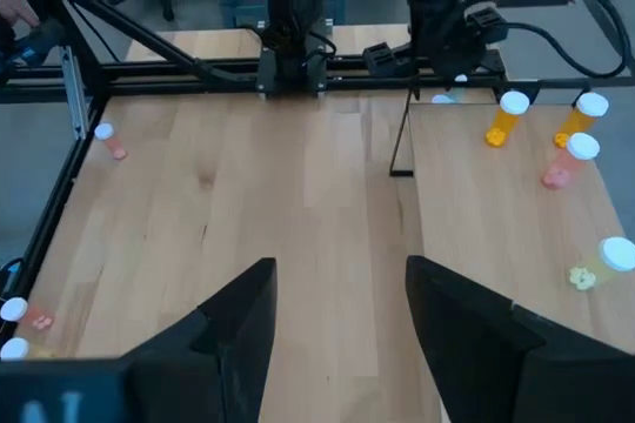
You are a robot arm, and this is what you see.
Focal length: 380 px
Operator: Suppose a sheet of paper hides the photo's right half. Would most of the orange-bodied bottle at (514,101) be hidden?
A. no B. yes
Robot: B. yes
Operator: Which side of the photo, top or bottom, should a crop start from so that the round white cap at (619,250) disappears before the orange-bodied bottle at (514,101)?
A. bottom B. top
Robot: A. bottom
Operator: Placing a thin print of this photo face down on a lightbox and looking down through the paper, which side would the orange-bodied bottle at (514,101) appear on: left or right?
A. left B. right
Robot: A. left
